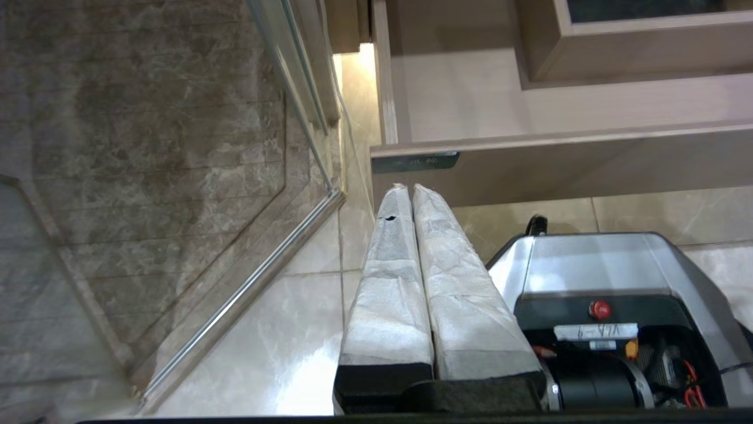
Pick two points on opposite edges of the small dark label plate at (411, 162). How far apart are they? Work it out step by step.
Actual size ~ 9.3 cm
Edge pixels: (371, 166), (458, 159)
Size in the image = sqrt((458 - 371)**2 + (166 - 159)**2) = 87 px
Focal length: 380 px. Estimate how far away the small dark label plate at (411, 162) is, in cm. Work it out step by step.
Distance = focal length * actual size / size in the image = 380 * 9.3 / 87 = 40.6 cm
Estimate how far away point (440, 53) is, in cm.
63.6
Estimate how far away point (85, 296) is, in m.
0.72
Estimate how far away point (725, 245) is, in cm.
82.7
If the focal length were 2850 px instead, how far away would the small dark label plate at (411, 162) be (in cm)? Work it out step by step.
Distance = focal length * actual size / size in the image = 2850 * 9.3 / 87 = 304.7 cm
